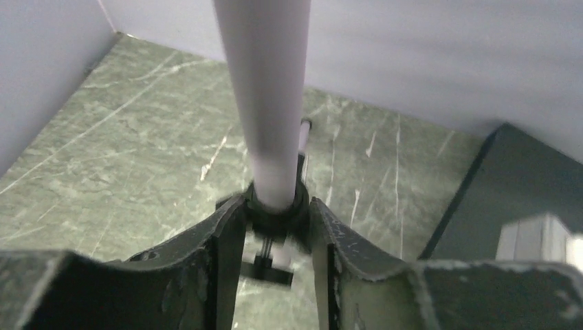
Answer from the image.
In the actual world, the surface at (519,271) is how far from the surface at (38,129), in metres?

Approximately 0.627 metres.

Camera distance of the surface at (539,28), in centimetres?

Around 32.8 centimetres.

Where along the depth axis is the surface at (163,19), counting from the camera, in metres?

About 0.517 metres.

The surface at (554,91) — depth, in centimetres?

I'd say 38.0 centimetres.

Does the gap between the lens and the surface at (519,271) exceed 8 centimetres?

no

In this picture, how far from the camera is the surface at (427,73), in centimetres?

The surface at (427,73) sits about 42.5 centimetres away.

